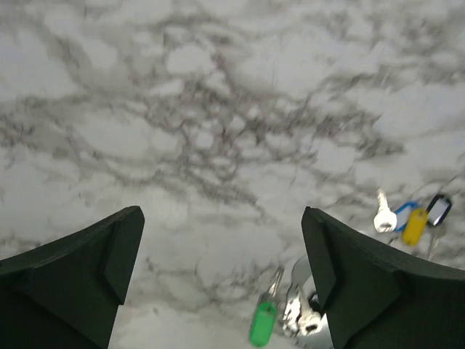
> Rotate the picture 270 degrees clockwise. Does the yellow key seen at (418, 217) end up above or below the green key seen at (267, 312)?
Above
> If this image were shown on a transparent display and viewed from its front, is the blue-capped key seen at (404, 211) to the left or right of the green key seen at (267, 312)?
Right
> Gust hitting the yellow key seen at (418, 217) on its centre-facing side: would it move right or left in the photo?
Right
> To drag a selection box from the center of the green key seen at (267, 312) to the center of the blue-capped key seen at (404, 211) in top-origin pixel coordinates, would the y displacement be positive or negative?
Negative
